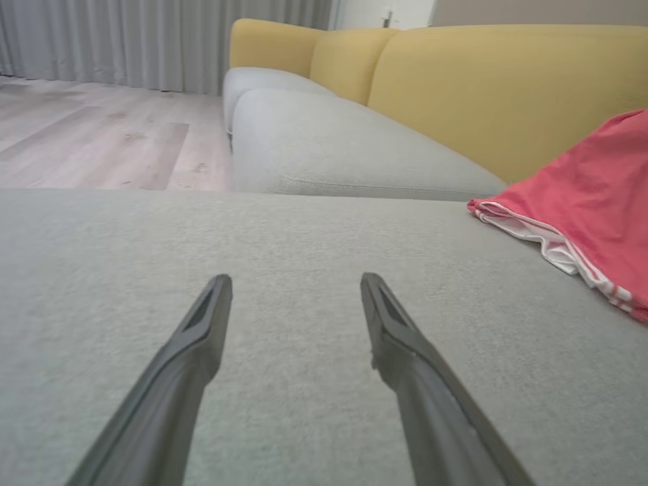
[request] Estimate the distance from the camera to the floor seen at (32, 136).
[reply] around 57.0 inches
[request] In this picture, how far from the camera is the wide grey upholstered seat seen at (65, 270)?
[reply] around 8.0 inches
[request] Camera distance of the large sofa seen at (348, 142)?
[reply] around 28.4 inches
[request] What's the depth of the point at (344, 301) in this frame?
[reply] around 8.8 inches
